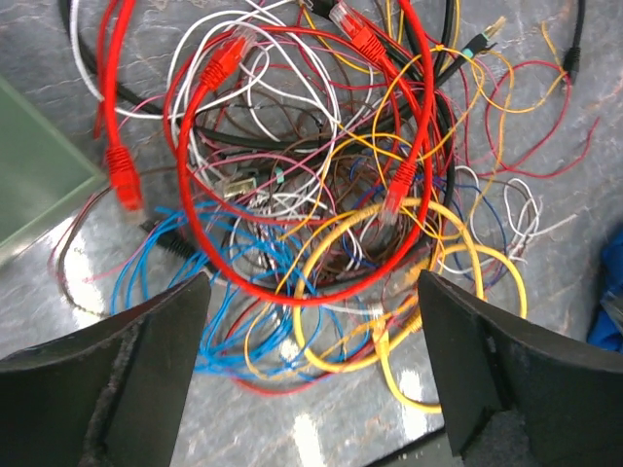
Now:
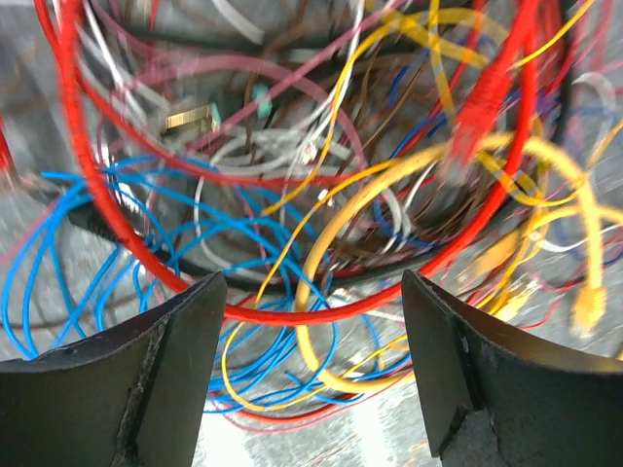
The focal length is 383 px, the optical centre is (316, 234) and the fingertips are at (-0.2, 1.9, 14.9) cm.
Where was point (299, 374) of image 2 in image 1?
[288, 357]
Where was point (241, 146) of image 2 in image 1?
[266, 201]
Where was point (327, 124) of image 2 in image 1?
[315, 190]
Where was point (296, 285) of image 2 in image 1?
[294, 288]
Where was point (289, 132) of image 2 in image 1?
[292, 194]
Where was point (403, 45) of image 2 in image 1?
[357, 146]
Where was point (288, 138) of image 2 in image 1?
[292, 197]
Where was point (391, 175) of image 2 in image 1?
[352, 220]
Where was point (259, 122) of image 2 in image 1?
[276, 188]
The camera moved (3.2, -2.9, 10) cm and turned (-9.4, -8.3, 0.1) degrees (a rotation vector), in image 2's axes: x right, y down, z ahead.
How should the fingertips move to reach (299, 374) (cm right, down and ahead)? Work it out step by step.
Match in image 1: (288, 357)
Lens distortion: small
Corrected for the turn = (288, 357) rotated by (9.4, 8.3, -0.1) degrees = (344, 290)
Parallax in y = 290 - 374 = -84 px
Pixels from centre = 290 - 234 = 56 px
Depth = (focal length * move down - pixels from centre * move ahead) / parallax = (383 * (-2.9) - 56 * 10) / (-84) = (-1110.7 - 560) / (-84) = -1670.7 / (-84) = 19.9 cm
Right of the camera = (x - centre x) * depth / focal length = (299 - 316) * 19.9 / 383 = -0.9 cm
Down from the camera = (y - centre y) * depth / focal length = (374 - 234) * 19.9 / 383 = 7.3 cm
From the fingertips = (right, down, depth) - fingertips = (-0.9, 7.3, 19.9) - (-0.2, 1.9, 14.9) = (-0.7, 5.4, 5.0) cm
Is that point where the fingertips would close? no
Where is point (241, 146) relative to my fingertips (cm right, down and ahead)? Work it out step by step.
Match in image 1: (266, 201)
Lens distortion: small
Corrected for the turn = (266, 201) rotated by (9.4, 8.3, -0.1) degrees = (321, 137)
Parallax in x = 321 - 241 = 80 px
Pixels from centre = 321 - 316 = 5 px
Depth = (focal length * move right - pixels from centre * move ahead) / parallax = (383 * 3.2 - 5 * 10) / 80 = (1225.6 - 50) / 80 = 1175.6 / 80 = 14.7 cm
Right of the camera = (x - centre x) * depth / focal length = (241 - 316) * 14.7 / 383 = -2.9 cm
Down from the camera = (y - centre y) * depth / focal length = (146 - 234) * 14.7 / 383 = -3.4 cm
From the fingertips = (right, down, depth) - fingertips = (-2.9, -3.4, 14.7) - (-0.2, 1.9, 14.9) = (-2.7, -5.3, -0.2) cm
Is that point where the fingertips would close? no
